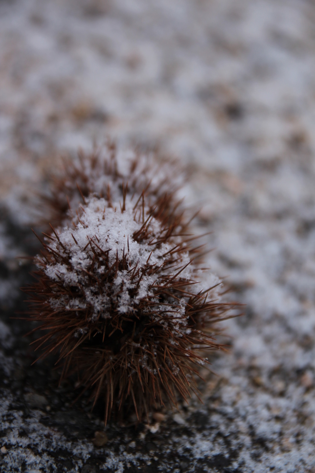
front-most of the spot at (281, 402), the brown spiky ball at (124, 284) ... the brown spiky ball at (124, 284)
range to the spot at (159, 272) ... 10.8cm
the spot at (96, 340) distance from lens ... 10.9cm
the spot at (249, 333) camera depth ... 14.6cm
